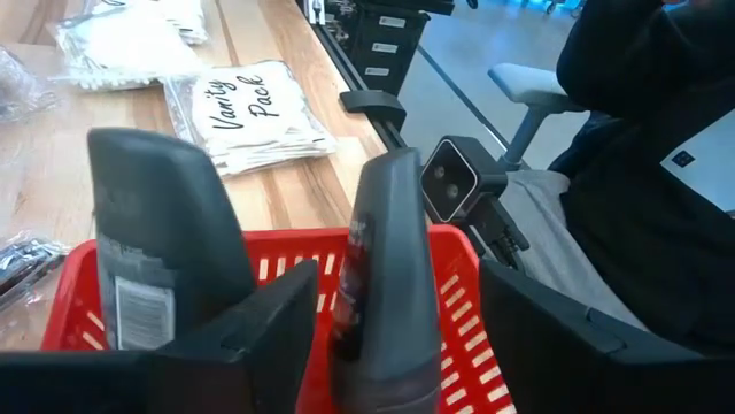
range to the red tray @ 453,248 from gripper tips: 6.8 centimetres
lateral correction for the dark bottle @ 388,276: 0.5 centimetres to the left
